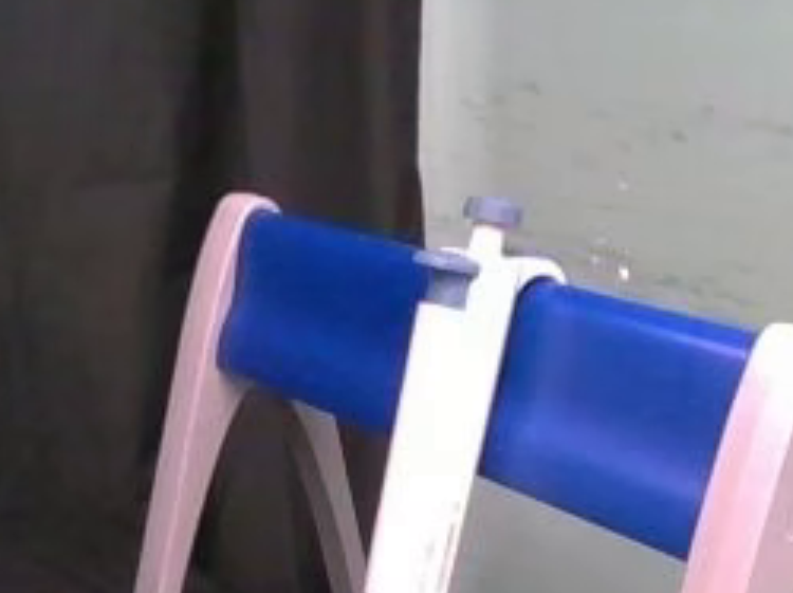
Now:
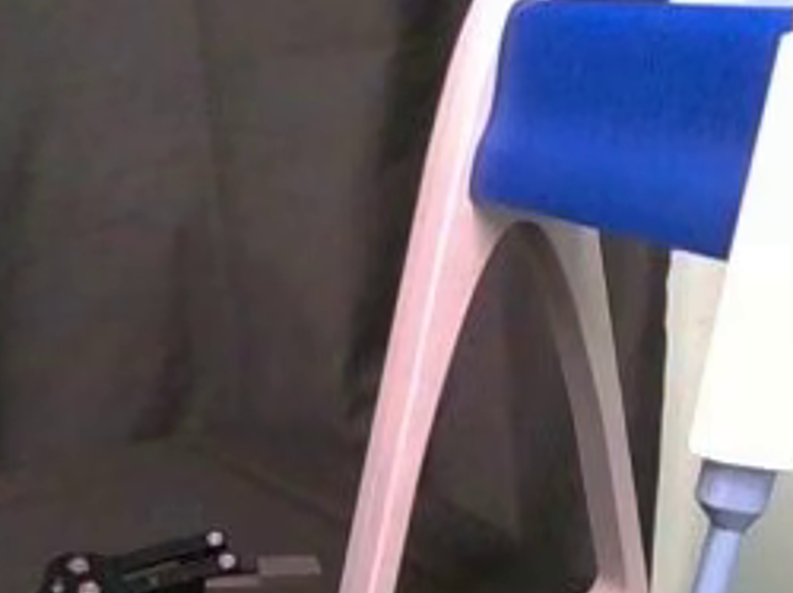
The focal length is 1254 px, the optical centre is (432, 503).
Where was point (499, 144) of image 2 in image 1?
[238, 327]
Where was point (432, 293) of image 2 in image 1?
[189, 440]
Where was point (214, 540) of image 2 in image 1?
out of view
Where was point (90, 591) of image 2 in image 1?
out of view
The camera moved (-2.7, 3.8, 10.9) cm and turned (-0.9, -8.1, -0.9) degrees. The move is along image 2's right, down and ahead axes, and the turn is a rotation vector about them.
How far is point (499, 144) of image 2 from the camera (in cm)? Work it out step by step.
Match in image 1: (238, 327)
Lens distortion: small
Corrected for the turn = (238, 327) rotated by (0.9, 8.1, 0.9) degrees = (419, 307)
Disparity in y = 307 − 144 = 163 px
Pixels from centre = 307 − 503 = -196 px
Depth = (focal length × move down − pixels from centre × move ahead) / disparity = (1254 × 3.8 − (-196) × 10.9) / 163 = (4765.2 − (-2136.4)) / 163 = 6901.6 / 163 = 42.3 cm
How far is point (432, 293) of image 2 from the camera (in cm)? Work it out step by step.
Match in image 1: (189, 440)
Lens distortion: small
Corrected for the turn = (189, 440) rotated by (0.9, 8.1, 0.9) degrees = (370, 419)
Disparity in y = 419 − 293 = 126 px
Pixels from centre = 419 − 503 = -84 px
Depth = (focal length × move down − pixels from centre × move ahead) / disparity = (1254 × 3.8 − (-84) × 10.9) / 126 = (4765.2 − (-915.6)) / 126 = 5680.8 / 126 = 45.1 cm
